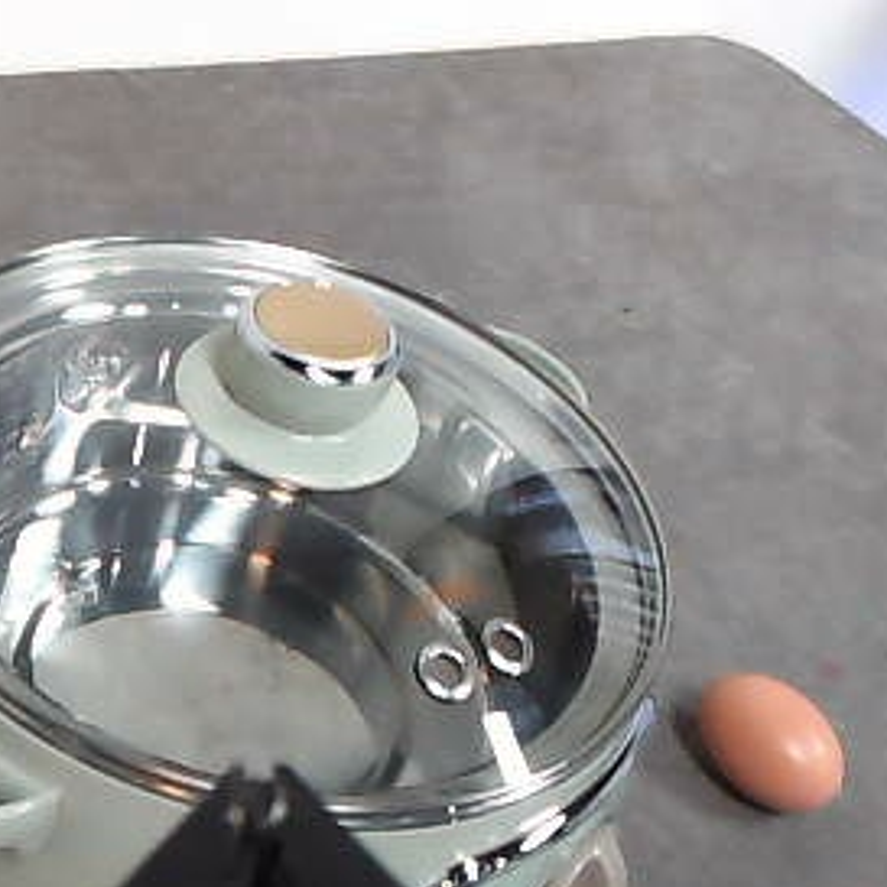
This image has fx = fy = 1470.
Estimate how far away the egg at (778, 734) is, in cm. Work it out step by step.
Physical size: about 4.4 cm
Edge pixels: (731, 782), (812, 701)
Apparent size = sqrt((812 - 731)^2 + (782 - 701)^2) = 115 px
Distance from the camera = focal length * physical size / apparent size = 1470 * 4.4 / 115 = 56.2 cm
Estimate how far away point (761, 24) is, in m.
1.195
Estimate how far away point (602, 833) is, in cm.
40.2
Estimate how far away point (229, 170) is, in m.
0.825
